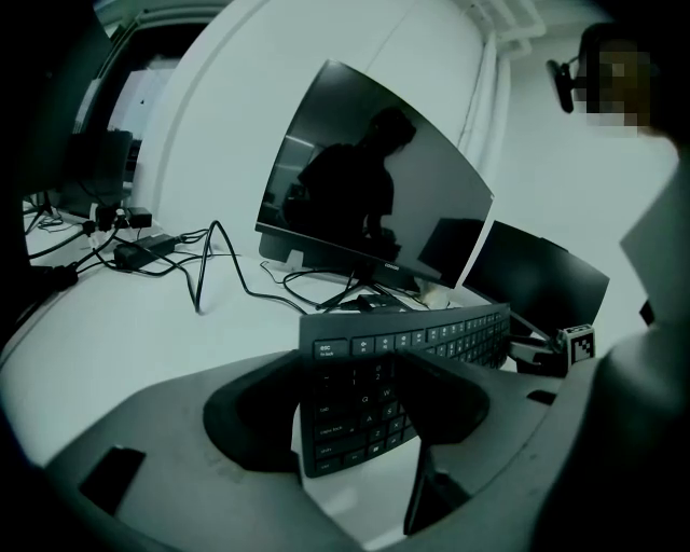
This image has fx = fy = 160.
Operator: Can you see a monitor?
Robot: yes
